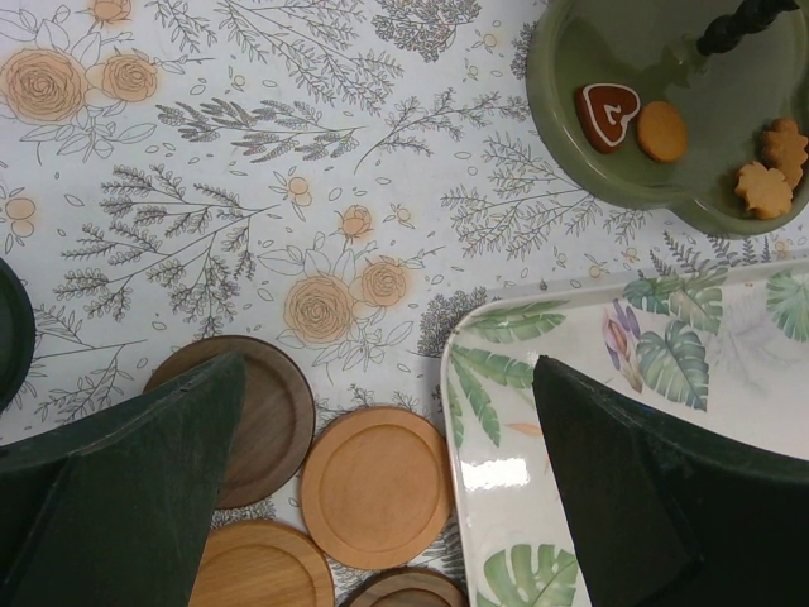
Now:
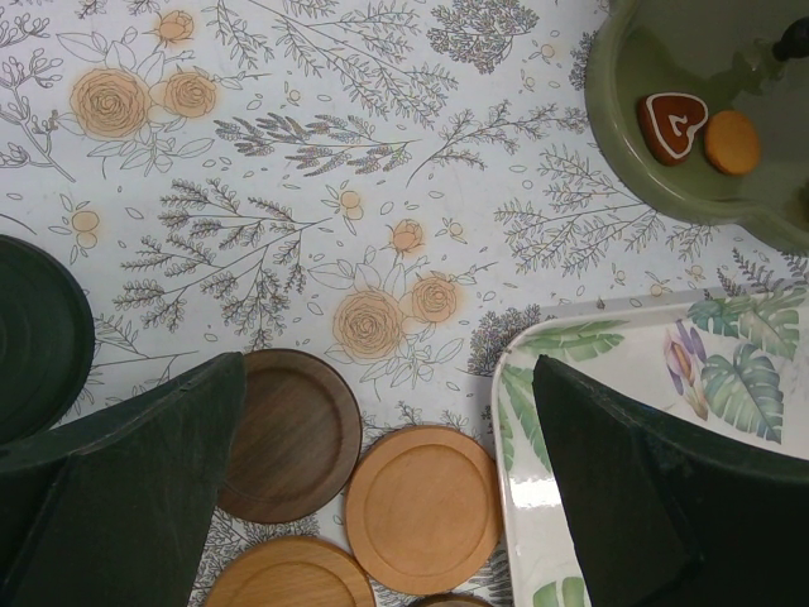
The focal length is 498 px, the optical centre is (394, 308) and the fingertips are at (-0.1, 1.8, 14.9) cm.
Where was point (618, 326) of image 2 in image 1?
[560, 306]
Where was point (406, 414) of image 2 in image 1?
[358, 396]
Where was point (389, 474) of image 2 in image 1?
[343, 455]
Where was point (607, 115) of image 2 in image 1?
[547, 104]
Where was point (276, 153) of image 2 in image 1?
[221, 139]
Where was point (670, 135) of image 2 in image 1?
[605, 124]
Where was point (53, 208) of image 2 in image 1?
out of view
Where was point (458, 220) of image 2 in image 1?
[405, 206]
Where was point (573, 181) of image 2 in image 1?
[515, 167]
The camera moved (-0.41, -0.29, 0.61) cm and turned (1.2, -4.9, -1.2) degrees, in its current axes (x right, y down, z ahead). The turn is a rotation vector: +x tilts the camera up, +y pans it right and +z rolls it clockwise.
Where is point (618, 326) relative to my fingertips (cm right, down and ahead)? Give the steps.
Match in image 1: (560, 306)
Lens distortion: small
Corrected for the turn = (560, 306) rotated by (-1.2, 4.9, 1.2) degrees = (609, 321)
Shift in x = 609 − 618 = -9 px, too small to triangulate
Estimated depth ≈ 29.9 cm
Right of the camera ≈ 13.6 cm
Down from the camera ≈ 1.1 cm
Offset = (right, down, depth) − fingertips = (13.6, 1.1, 29.9) − (-0.1, 1.8, 14.9) = (13.7, -0.7, 15.0) cm
Between the fingers? no
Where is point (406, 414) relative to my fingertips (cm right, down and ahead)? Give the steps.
Match in image 1: (358, 396)
Lens distortion: small
Corrected for the turn = (358, 396) rotated by (-1.2, 4.9, 1.2) degrees = (399, 406)
Shift in y = 406 − 414 = -8 px, too small to triangulate
Estimated depth ≈ 27.6 cm
Right of the camera = (x − centre x) × depth / focal length = (406 − 394) × 27.6 / 498 = 0.7 cm
Down from the camera = (y − centre y) × depth / focal length = (414 − 308) × 27.6 / 498 = 5.9 cm
Offset = (right, down, depth) − fingertips = (0.7, 5.9, 27.6) − (-0.1, 1.8, 14.9) = (0.8, 4.1, 12.7) cm
Between the fingers? no
